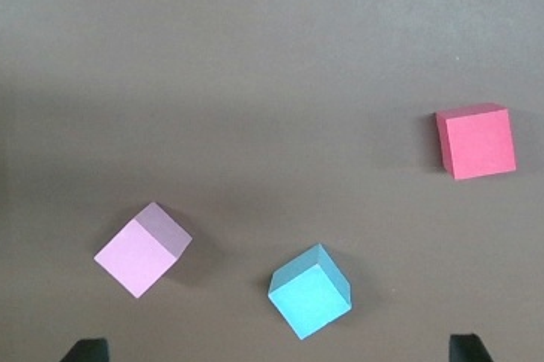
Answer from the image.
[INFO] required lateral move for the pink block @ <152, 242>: left
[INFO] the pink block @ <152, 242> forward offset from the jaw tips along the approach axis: 15.3 inches
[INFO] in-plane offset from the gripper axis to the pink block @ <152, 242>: left: 5.8 inches / down: 3.6 inches
